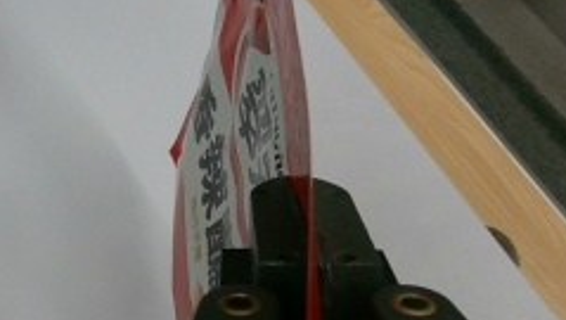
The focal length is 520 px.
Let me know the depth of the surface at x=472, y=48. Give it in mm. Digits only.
1399
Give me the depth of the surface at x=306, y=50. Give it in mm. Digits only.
445
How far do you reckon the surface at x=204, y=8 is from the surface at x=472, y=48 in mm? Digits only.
1123
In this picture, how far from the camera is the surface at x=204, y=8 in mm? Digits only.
440
